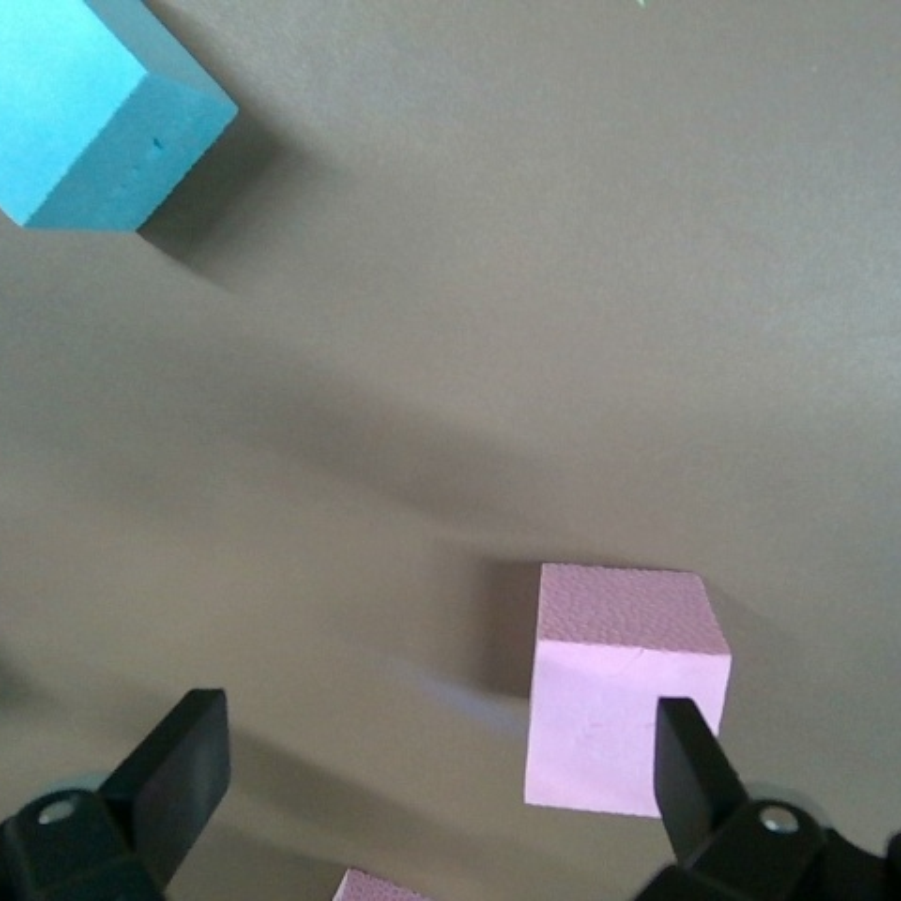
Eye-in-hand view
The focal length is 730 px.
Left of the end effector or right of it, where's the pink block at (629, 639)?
right
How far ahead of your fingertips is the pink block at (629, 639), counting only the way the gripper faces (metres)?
about 0.062 metres
